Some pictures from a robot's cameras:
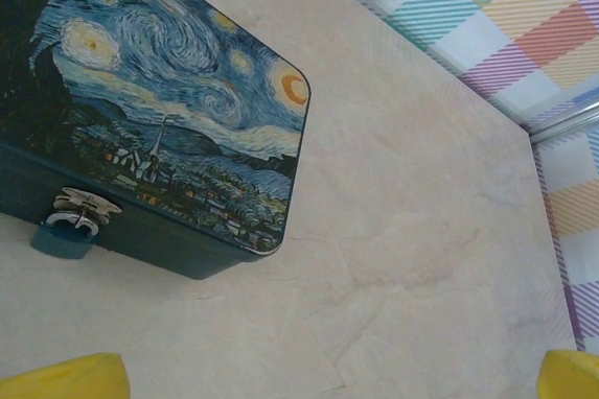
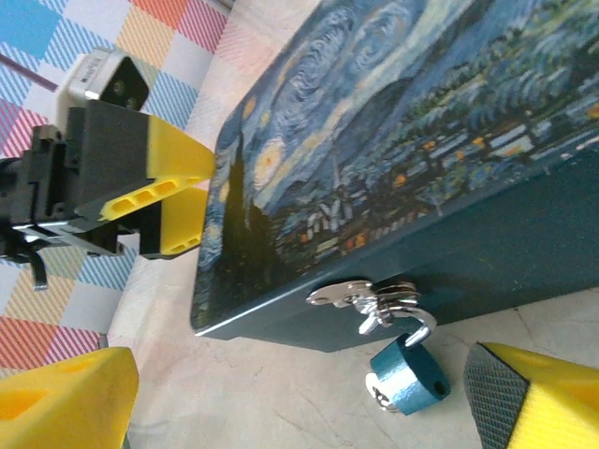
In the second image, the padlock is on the right.
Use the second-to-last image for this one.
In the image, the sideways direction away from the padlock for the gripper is right.
